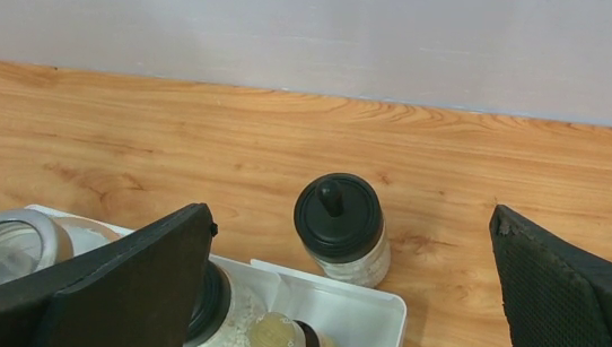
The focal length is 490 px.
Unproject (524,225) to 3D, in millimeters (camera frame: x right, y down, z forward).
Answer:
(54, 13, 114)

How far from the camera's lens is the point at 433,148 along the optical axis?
0.47 metres

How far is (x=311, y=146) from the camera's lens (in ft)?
1.65

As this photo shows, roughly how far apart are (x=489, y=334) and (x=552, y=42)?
9.57 inches

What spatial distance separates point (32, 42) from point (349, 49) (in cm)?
38.7

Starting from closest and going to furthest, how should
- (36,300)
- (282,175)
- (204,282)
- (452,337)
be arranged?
1. (36,300)
2. (204,282)
3. (452,337)
4. (282,175)

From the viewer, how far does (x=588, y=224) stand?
40.3cm

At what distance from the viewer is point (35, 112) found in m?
0.60

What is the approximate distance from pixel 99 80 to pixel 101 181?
0.462 ft

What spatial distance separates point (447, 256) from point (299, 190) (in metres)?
0.15

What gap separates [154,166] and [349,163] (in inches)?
8.16

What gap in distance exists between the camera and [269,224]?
472 mm

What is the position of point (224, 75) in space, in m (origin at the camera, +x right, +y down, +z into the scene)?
(-0.089, -0.109, 0.548)

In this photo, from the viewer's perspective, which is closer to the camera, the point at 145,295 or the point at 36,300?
the point at 36,300

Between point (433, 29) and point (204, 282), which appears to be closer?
point (204, 282)

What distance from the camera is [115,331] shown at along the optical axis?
0.10 metres

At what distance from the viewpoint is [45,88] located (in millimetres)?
619

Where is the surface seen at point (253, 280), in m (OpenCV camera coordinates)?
(-0.044, 0.092, 0.431)

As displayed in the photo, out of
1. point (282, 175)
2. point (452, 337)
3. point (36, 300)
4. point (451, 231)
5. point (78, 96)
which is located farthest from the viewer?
point (78, 96)

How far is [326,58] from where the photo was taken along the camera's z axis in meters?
0.47

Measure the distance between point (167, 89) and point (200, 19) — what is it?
13.0 cm

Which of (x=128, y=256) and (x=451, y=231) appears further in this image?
(x=451, y=231)

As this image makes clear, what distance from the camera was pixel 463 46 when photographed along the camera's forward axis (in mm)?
405
